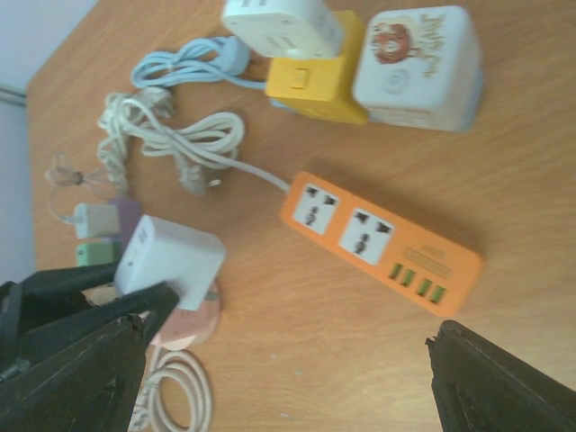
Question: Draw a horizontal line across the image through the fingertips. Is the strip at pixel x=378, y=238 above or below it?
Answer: above

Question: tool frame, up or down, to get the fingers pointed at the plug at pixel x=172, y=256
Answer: down

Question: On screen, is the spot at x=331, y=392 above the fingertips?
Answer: no

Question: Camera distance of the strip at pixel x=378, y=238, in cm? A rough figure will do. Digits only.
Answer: 26

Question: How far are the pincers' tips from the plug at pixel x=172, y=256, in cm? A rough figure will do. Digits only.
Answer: 13

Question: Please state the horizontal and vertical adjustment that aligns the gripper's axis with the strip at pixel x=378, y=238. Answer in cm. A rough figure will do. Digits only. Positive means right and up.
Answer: [+7, -6]

